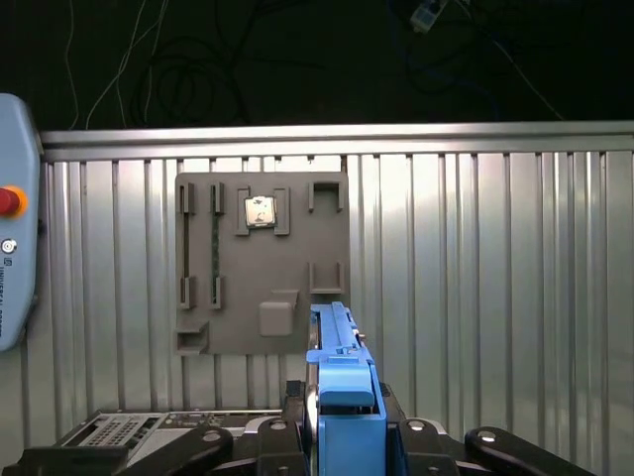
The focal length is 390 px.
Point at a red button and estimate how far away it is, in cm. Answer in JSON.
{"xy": [8, 201], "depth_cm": 42.2}
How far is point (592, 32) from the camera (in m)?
1.30
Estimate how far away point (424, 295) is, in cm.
47.6
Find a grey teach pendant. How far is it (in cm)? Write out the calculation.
Pixel: (15, 258)
Endpoints: (20, 100), (20, 338)
Apparent span = 338 − 100 = 238 px
True span ≈ 27.5 cm
Depth = focal length × true span ÷ apparent span = 390 × 27.5 ÷ 238 = 45.1 cm
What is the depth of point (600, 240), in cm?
47.6
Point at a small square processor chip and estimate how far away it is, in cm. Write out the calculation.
Pixel: (261, 211)
Endpoints: (260, 196), (260, 227)
Apparent span = 227 − 196 = 31 px
True span ≈ 3.5 cm
Depth = focal length × true span ÷ apparent span = 390 × 3.5 ÷ 31 = 44.0 cm
